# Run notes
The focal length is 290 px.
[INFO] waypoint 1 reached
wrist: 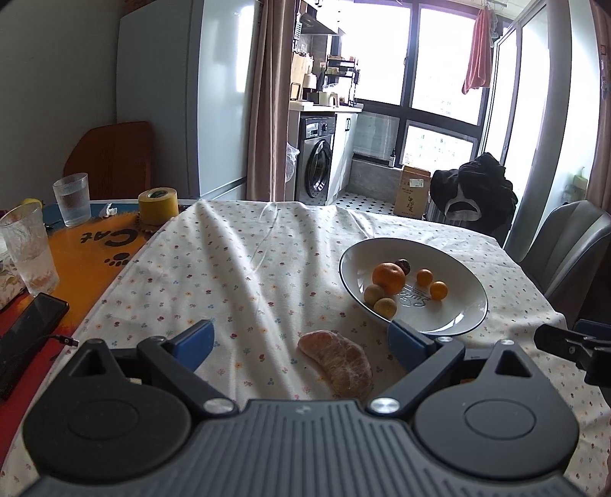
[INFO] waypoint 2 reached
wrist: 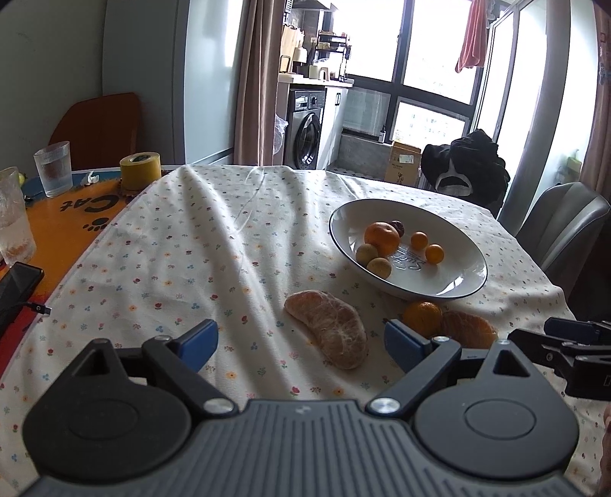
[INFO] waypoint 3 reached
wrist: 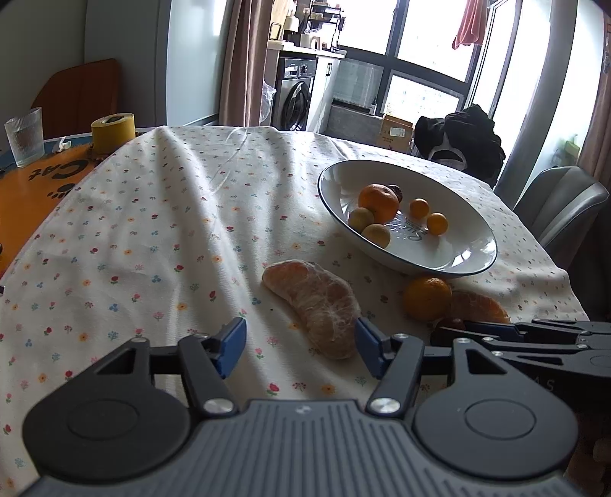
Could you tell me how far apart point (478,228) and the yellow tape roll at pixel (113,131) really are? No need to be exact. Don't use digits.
twenty-two inches
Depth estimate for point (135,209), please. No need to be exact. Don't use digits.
ten inches
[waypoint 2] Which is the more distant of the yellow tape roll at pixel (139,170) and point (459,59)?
point (459,59)
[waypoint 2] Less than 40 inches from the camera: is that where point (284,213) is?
yes
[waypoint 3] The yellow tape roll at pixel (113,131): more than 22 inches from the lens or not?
no
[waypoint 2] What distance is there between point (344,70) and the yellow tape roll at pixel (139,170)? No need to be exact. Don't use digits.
one hundred four inches
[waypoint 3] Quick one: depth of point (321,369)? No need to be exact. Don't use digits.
seven inches
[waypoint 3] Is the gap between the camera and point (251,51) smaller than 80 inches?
yes
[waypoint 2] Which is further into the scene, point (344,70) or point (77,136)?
point (344,70)
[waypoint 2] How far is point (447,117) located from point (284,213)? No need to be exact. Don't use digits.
one hundred ten inches
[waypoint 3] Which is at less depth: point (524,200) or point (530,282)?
point (530,282)
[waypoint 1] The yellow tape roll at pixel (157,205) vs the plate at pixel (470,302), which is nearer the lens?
the plate
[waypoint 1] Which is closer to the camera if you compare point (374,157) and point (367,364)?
point (367,364)
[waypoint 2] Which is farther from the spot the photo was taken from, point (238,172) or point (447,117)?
point (447,117)
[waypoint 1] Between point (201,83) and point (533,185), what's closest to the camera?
point (201,83)
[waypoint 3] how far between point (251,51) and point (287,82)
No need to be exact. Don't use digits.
twenty-two inches
